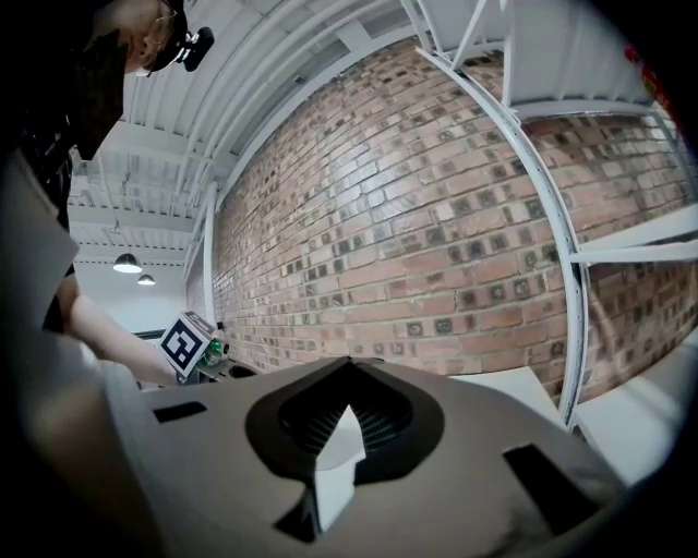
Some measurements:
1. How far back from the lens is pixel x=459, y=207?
37.8 cm
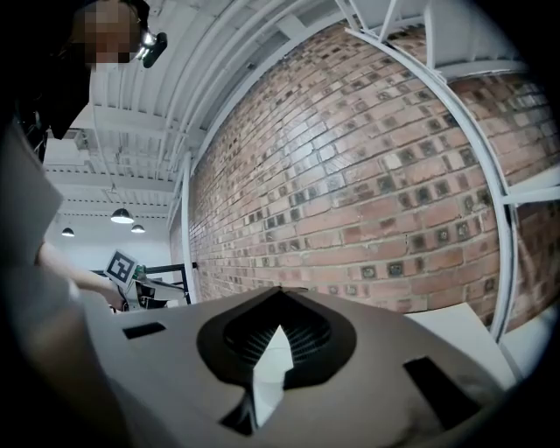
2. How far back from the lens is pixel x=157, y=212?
332.3 cm
